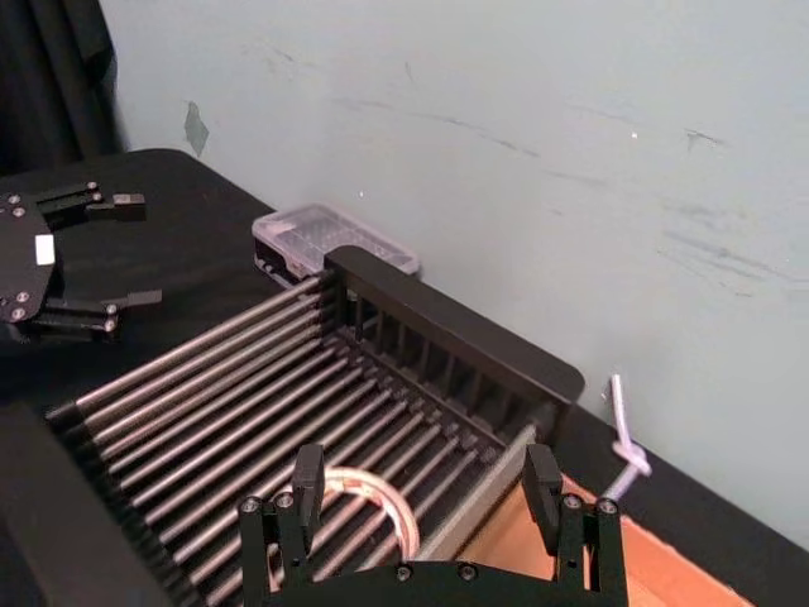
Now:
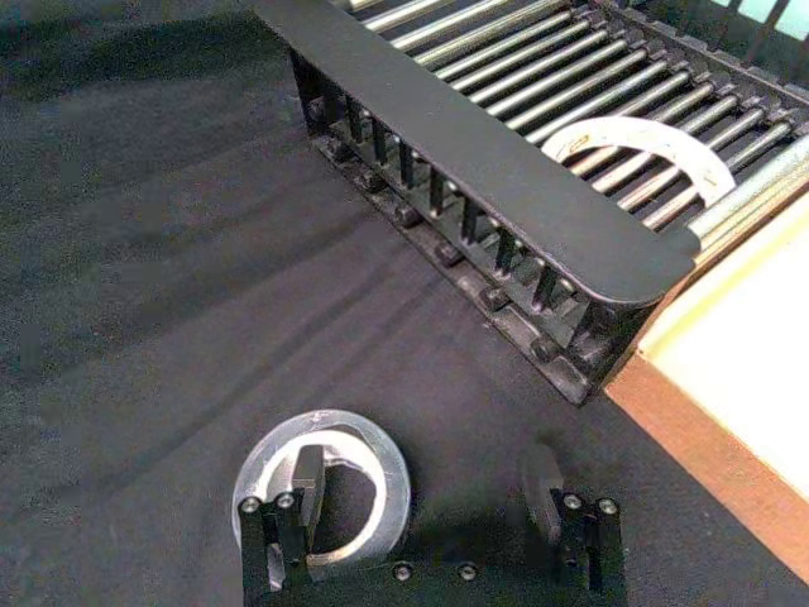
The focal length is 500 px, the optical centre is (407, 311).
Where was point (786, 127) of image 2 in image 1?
[475, 454]
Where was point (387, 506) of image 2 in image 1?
out of view
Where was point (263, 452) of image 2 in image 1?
out of view
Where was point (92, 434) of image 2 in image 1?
out of view
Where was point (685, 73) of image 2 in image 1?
[404, 402]
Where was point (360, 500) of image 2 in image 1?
out of view
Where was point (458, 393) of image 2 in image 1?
out of view
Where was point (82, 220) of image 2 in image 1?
out of view
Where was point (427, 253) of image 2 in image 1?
out of view
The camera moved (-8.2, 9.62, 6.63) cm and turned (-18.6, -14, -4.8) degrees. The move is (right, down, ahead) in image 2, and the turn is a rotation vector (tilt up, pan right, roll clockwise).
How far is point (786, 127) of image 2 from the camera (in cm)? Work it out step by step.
Same point in image 1: (475, 454)
Lens distortion: small
With the camera's turn undone = (475, 454) rotated by (18.6, 14, 4.8) degrees = (596, 301)
Parallax in x = 596 - 786 = -190 px
Pixels from centre = 596 - 407 = 189 px
Depth = (focal length * move right - pixels from centre * move ahead) / parallax = (500 * (-8.2) - 189 * 6.63) / (-190) = (-4100 - 1253.07) / (-190) = -5353.07 / (-190) = 28.2 cm
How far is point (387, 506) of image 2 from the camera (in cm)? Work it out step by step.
Same point in image 1: out of view, so can't triangulate
Depth by eye ≈ 16.3 cm
